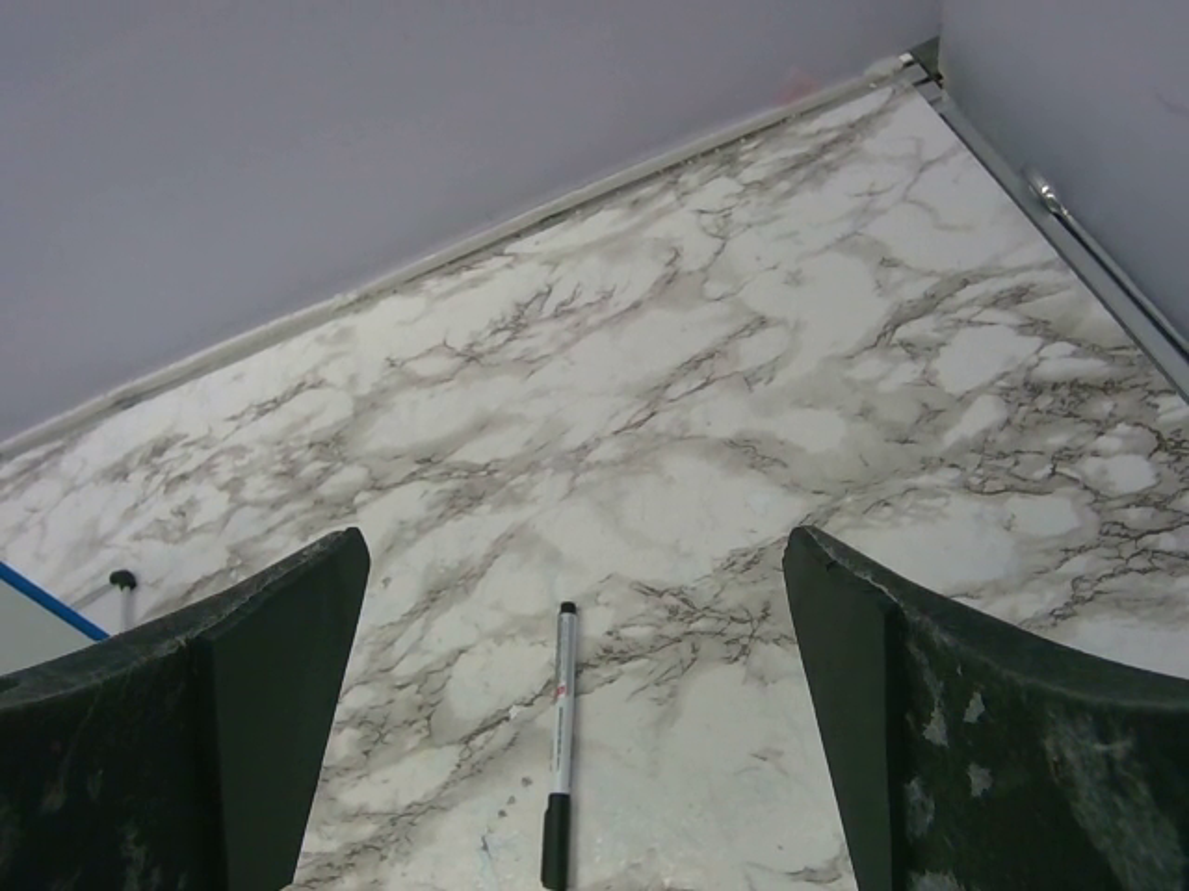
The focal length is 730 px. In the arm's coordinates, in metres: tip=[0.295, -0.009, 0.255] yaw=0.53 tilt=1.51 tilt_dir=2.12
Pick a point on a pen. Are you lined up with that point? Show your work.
Pen: at (554, 845)
Spot straight below the gripper: (774, 787)
Offset right in the picture ≈ -0.106 m
Offset up in the picture ≈ -0.019 m
Picture right, in the arm's axes = (cos(yaw), sin(yaw)) = (cos(0.53), sin(0.53)) = (0.863, 0.506)
Picture up, in the arm's axes = (-sin(yaw), cos(yaw)) = (-0.506, 0.863)
Move = offset right × picture right + offset up × picture up = -0.106 × (0.863, 0.506) + (-0.019) × (-0.506, 0.863) = (-0.082, -0.070) m
Goal = tip + move = (0.295, -0.009) + (-0.082, -0.070) = (0.213, -0.079) m
Length of the move = √((-0.082)² + (-0.070)²) = 0.108 m
Lined up (within 0.02 m)? 0.108 ≥ 0.02, so no
